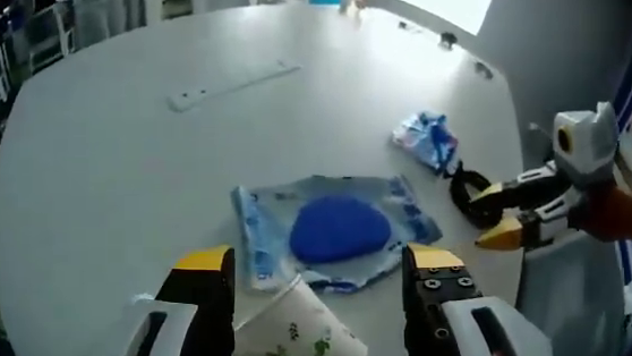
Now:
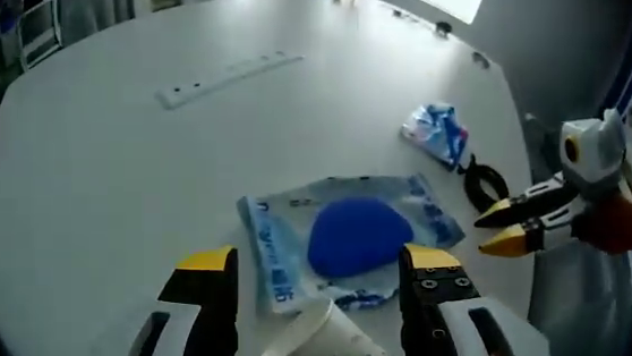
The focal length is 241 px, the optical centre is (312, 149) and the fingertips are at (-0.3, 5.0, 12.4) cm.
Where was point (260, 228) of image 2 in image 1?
[249, 215]
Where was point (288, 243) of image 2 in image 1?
[272, 230]
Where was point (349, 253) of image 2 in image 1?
[327, 243]
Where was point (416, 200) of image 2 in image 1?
[396, 199]
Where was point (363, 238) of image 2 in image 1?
[341, 231]
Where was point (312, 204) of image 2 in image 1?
[296, 199]
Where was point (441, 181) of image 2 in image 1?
[424, 184]
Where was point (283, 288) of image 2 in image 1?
[264, 268]
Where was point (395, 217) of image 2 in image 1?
[375, 214]
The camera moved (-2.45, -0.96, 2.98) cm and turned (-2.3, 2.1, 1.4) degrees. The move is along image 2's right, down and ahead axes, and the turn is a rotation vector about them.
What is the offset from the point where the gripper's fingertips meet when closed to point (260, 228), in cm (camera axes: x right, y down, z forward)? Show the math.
Match in image 1: (249, 215)
Lens distortion: small
With the camera's turn undone = (249, 215) rotated by (2.3, -2.1, -1.4) degrees = (242, 207)
Shift in y = 207 - 228 = -21 px
Pixels from centre = 207 - 149 = 58 px
Depth = (focal length * move down - pixels from centre * move ahead) / shift = (241 * (-0.96) - 58 * 2.98) / (-21) = (-231.36 - 172.84) / (-21) = -404.2 / (-21) = 19.2 cm
Right of the camera ≈ -4.4 cm
Down from the camera ≈ 6.7 cm
From the fingertips = (right, down, depth) - fingertips = (-4.4, 6.7, 19.2) - (-0.3, 5.0, 12.4) = (-4.1, 1.7, 6.8) cm
Between the fingers? no
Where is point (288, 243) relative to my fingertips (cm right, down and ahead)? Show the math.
Match in image 1: (272, 230)
Lens distortion: small
With the camera's turn undone = (272, 230) rotated by (2.3, -2.1, -1.4) degrees = (265, 221)
Shift in x = 265 - 288 = -23 px
Pixels from centre = 265 - 312 = -47 px
Depth = (focal length * move right - pixels from centre * move ahead) / shift = (241 * (-2.45) - (-47) * 2.98) / (-23) = (-590.45 - (-140.06)) / (-23) = -450.39 / (-23) = 19.6 cm
Right of the camera ≈ -2.1 cm
Down from the camera ≈ 8.1 cm
From the fingertips = (right, down, depth) - fingertips = (-2.1, 8.1, 19.6) - (-0.3, 5.0, 12.4) = (-1.8, 3.1, 7.2) cm
Between the fingers? no
